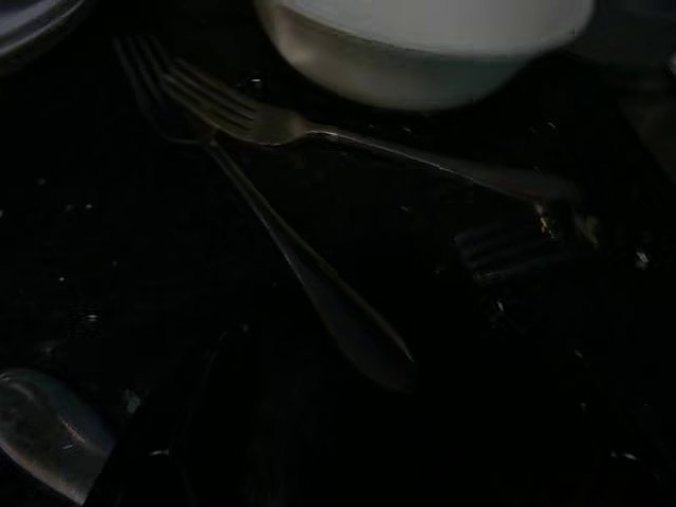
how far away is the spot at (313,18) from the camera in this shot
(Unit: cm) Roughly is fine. 14 cm
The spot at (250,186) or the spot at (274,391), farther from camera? the spot at (250,186)
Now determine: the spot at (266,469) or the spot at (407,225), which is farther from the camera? the spot at (407,225)
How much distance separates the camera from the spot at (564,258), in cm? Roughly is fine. 17 cm
